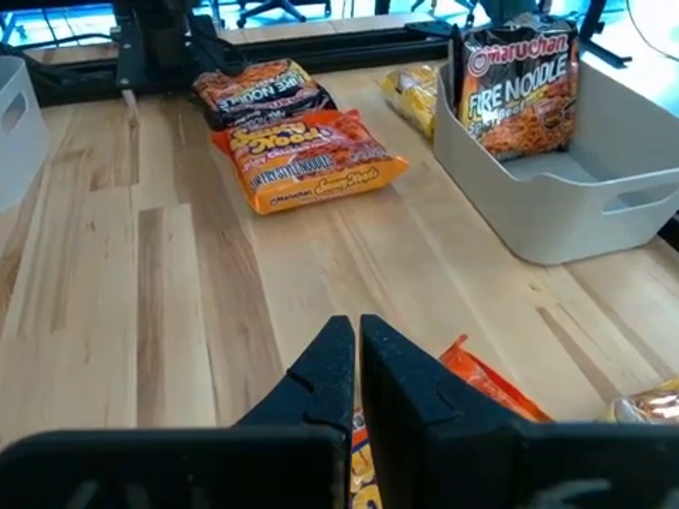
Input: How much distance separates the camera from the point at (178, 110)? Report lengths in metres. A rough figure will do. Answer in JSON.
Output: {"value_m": 0.51}
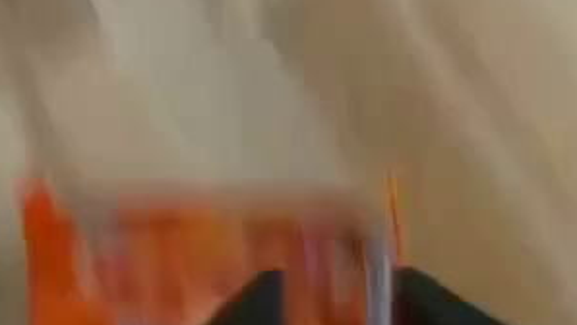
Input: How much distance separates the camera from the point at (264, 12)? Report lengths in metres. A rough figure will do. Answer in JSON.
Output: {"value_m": 0.21}
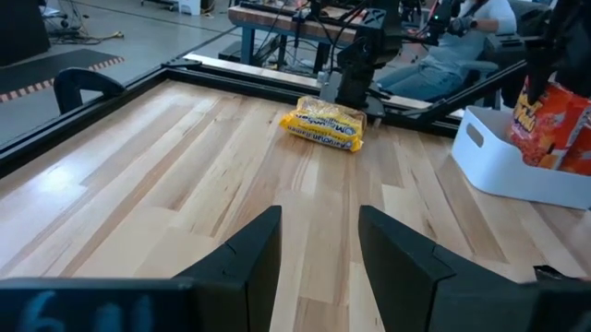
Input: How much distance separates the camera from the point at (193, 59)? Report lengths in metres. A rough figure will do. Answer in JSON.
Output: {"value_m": 0.66}
